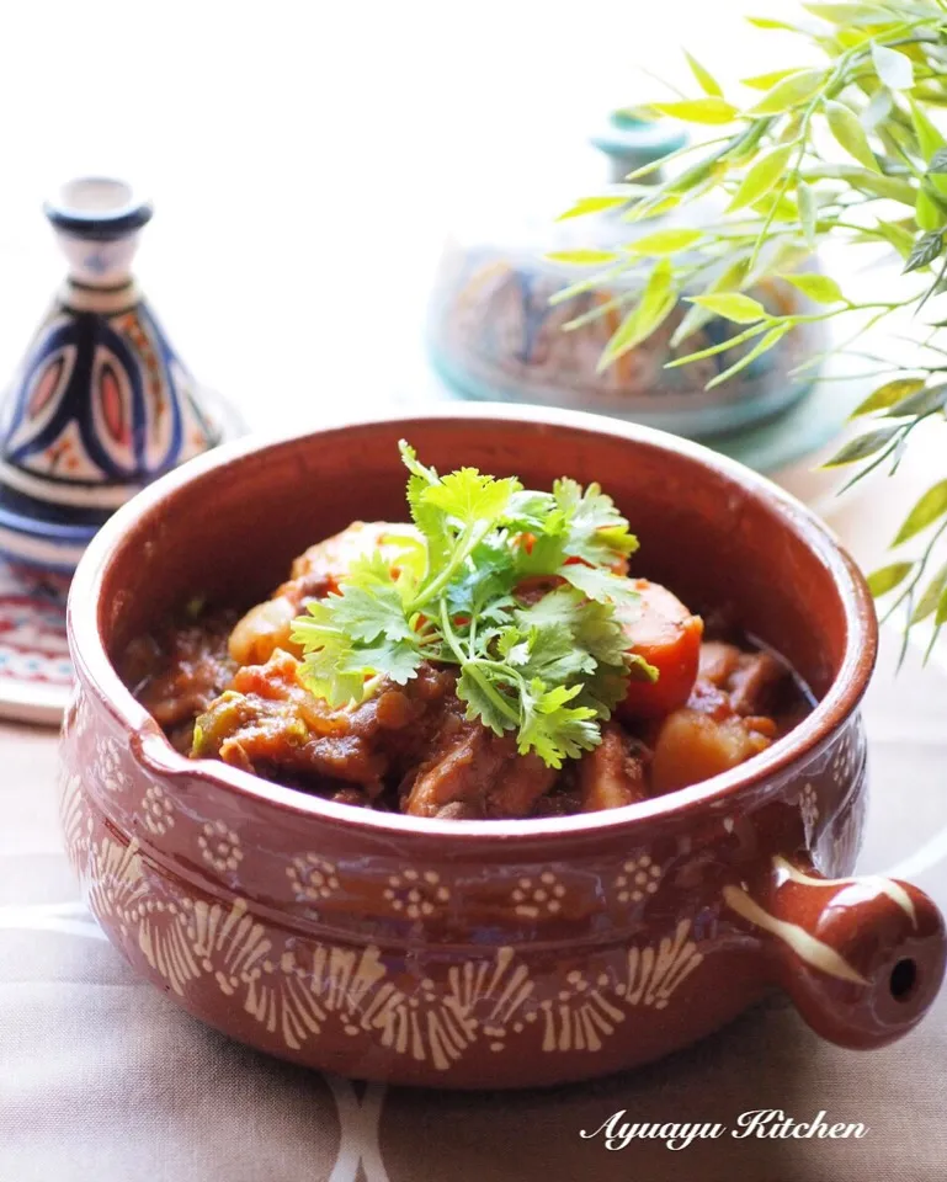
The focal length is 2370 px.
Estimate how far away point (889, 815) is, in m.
0.594
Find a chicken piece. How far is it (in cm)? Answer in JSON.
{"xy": [318, 728], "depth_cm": 51.3}
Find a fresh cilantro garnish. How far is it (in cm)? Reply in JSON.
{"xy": [488, 607], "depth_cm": 51.9}
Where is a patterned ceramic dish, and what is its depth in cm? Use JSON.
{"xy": [560, 363], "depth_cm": 72.0}
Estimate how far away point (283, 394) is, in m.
0.776
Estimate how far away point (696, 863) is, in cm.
47.1
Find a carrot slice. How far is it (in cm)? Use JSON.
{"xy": [661, 650], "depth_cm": 52.9}
